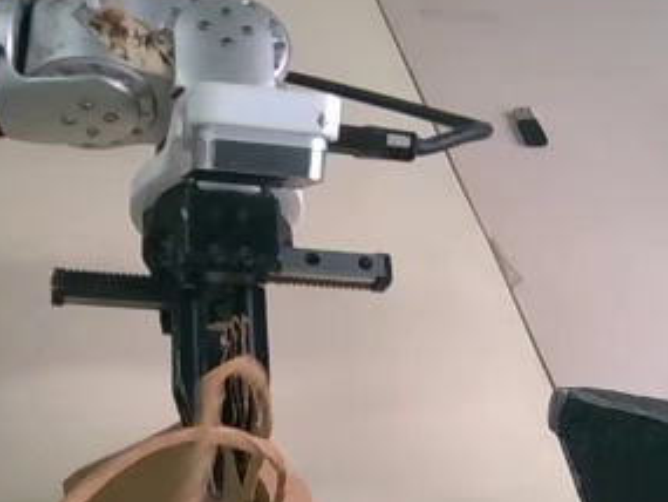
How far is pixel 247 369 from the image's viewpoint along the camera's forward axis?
280 millimetres

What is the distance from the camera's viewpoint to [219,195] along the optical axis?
298 mm

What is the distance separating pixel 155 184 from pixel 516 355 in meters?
0.244

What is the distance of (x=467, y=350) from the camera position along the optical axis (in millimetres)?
482

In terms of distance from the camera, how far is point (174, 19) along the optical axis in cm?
35.9

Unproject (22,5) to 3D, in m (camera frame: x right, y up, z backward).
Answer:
(-0.122, 0.097, -0.355)

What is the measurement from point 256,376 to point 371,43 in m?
0.413

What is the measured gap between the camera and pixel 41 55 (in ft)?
1.128

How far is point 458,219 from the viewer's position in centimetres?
54.8

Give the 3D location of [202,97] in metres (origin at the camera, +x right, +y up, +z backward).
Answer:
(-0.043, 0.050, -0.301)

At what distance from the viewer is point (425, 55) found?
65.1 cm

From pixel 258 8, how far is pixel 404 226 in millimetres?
200

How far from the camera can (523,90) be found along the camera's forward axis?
64.2cm

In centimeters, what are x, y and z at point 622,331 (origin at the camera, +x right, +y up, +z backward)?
(14.9, -4.3, -50.7)

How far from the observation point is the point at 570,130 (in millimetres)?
621
